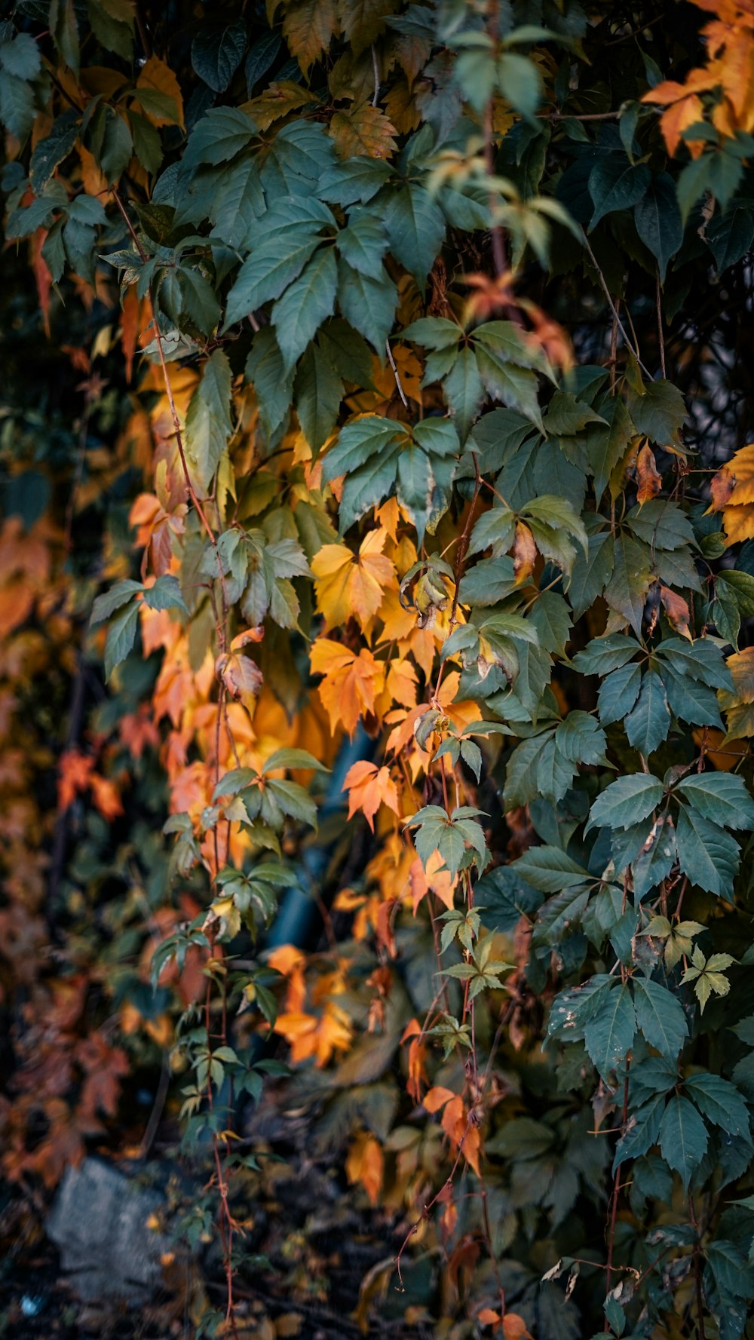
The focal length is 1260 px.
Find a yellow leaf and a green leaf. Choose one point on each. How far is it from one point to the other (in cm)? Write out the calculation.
Yellow leaf: pixel (351, 579), depth ≈ 103.8 cm
Green leaf: pixel (209, 420), depth ≈ 102.9 cm
Difference across the image ≈ 17.4 cm
Depth difference = 103.8 − 102.9 = 0.9 cm
Distance = √(difference across the image² + depth difference²) = √(17.4² + 0.9²) = 17.4 cm
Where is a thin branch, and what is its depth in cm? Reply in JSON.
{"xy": [614, 306], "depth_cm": 99.6}
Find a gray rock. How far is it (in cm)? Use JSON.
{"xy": [107, 1234], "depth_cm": 156.6}
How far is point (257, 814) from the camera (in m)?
1.081
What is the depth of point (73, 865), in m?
2.137
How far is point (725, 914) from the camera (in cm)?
108.1
